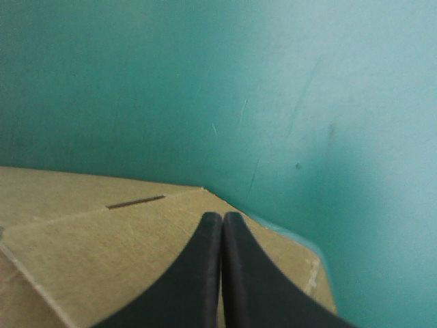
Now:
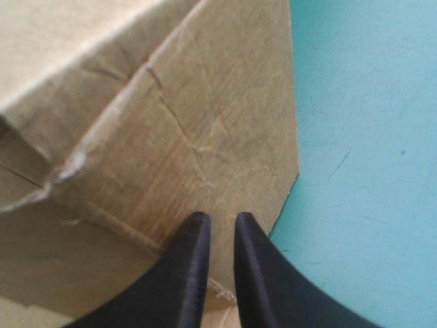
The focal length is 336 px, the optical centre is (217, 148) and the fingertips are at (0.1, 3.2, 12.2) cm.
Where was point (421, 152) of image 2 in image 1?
[312, 162]
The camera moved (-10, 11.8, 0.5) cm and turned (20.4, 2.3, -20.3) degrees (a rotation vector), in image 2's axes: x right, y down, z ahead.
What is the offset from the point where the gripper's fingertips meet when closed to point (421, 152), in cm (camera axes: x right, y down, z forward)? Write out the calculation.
Same point in image 1: (312, 162)
Lens distortion: small
With the camera's turn undone = (312, 162) rotated by (-20.4, -2.3, 20.3) degrees = (272, 320)
Disparity in y = 320 - 152 = 168 px
Pixels from centre = 320 - 148 = 172 px
Depth = (focal length * move down - pixels from centre * move ahead) / disparity = (336 * 11.8 - 172 * 0.5) / 168 = (3964.8 - 86) / 168 = 3878.8 / 168 = 23.1 cm
Right of the camera ≈ 13.9 cm
Down from the camera ≈ 0.3 cm
Offset = (right, down, depth) - fingertips = (13.9, 0.3, 23.1) - (0.1, 3.2, 12.2) = (13.8, -2.9, 10.9) cm
Between the fingers? no
